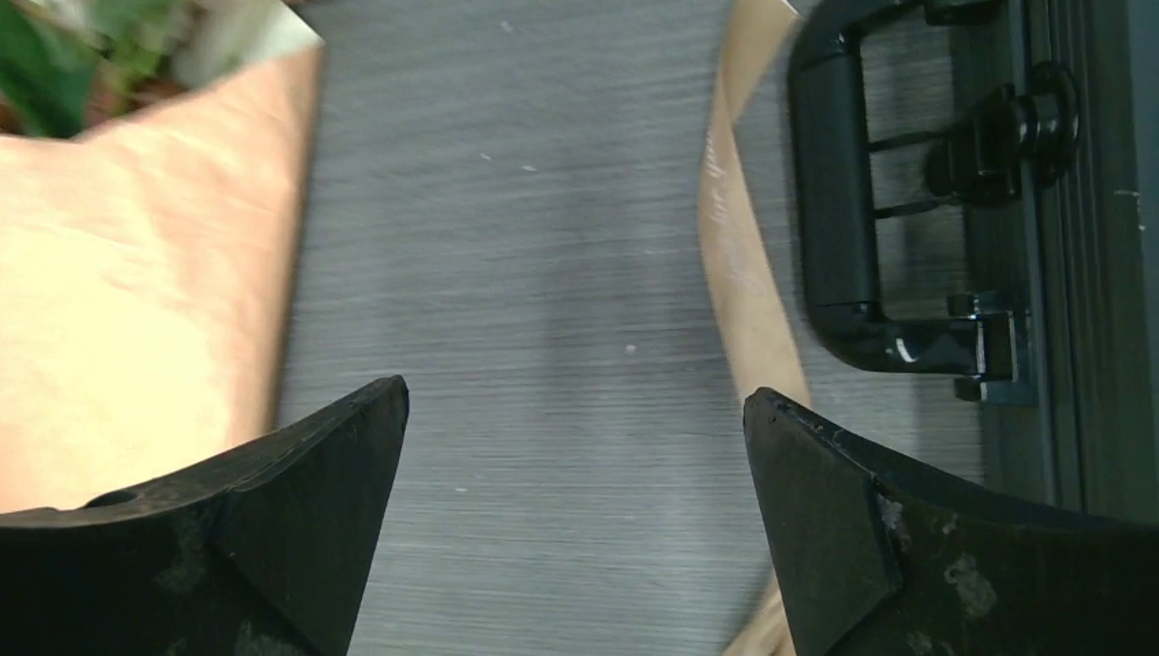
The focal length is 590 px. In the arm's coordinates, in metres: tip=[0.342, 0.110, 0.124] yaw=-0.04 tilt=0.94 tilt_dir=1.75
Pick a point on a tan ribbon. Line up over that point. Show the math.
Tan ribbon: pixel (738, 272)
Where the gripper would land: (645, 376)
Offset right in the picture ≈ 0.039 m
Offset up in the picture ≈ 0.043 m
Picture right, in the arm's axes = (cos(yaw), sin(yaw)) = (cos(-0.04), sin(-0.04)) = (0.999, -0.040)
Picture up, in the arm's axes = (-sin(yaw), cos(yaw)) = (0.040, 0.999)
Move = offset right × picture right + offset up × picture up = 0.039 × (0.999, -0.040) + 0.043 × (0.040, 0.999) = (0.041, 0.041) m
Target = tip + move = (0.342, 0.110) + (0.041, 0.041) = (0.383, 0.151) m
Distance to move = √(0.041² + 0.041²) = 0.058 m
Lined up before moving (within 0.02 m)? 0.058 ≥ 0.02, so no
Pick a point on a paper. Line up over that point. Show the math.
Paper: pixel (151, 208)
Where the gripper would land: (645, 376)
Offset right in the picture ≈ -0.203 m
Offset up in the picture ≈ 0.070 m
Picture right, in the arm's axes = (cos(yaw), sin(yaw)) = (cos(-0.04), sin(-0.04)) = (0.999, -0.040)
Picture up, in the arm's axes = (-sin(yaw), cos(yaw)) = (0.040, 0.999)
Move = offset right × picture right + offset up × picture up = -0.203 × (0.999, -0.040) + 0.070 × (0.040, 0.999) = (-0.200, 0.078) m
Target = tip + move = (0.342, 0.110) + (-0.200, 0.078) = (0.142, 0.188) m
Distance to move = √((-0.200)² + 0.078²) = 0.215 m
Lined up before moving (within 0.02 m)? 0.215 ≥ 0.02, so no
